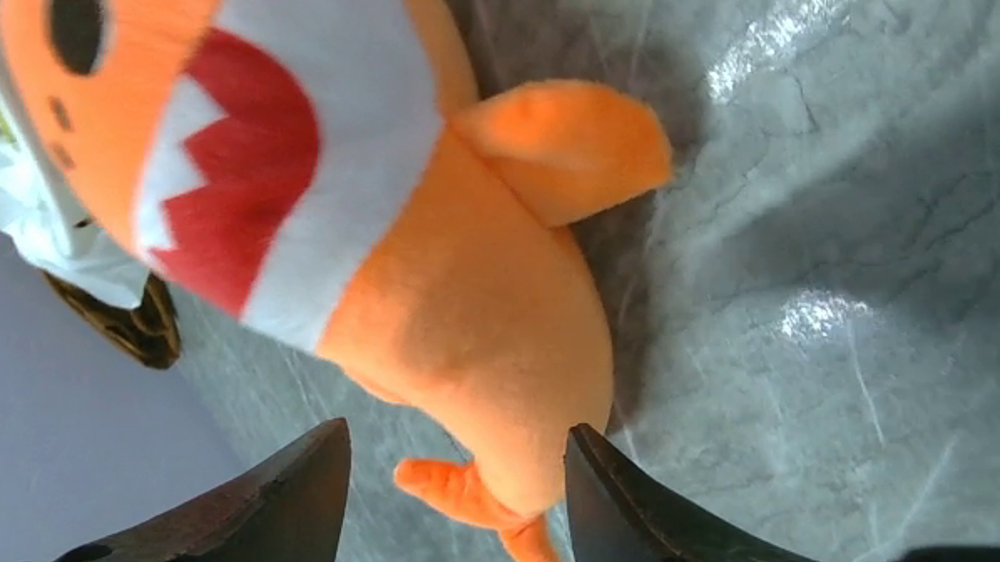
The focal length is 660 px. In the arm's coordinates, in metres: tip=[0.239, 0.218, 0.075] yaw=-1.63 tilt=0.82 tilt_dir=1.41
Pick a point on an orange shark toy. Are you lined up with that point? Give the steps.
Orange shark toy: at (273, 127)
Where the gripper would land if it went straight down: (537, 379)
Offset right in the image ≈ -0.043 m
Offset up in the image ≈ 0.062 m
Image right, in the arm's axes = (cos(yaw), sin(yaw)) = (cos(-1.63), sin(-1.63)) = (-0.059, -0.998)
Image up, in the arm's axes = (-sin(yaw), cos(yaw)) = (0.998, -0.059)
Move = offset right × image right + offset up × image up = -0.043 × (-0.059, -0.998) + 0.062 × (0.998, -0.059) = (0.064, 0.039) m
Target = tip + move = (0.239, 0.218) + (0.064, 0.039) = (0.303, 0.257) m
Distance to move = √(0.064² + 0.039²) = 0.075 m
Lined up (within 0.02 m)? 0.075 ≥ 0.02, so no
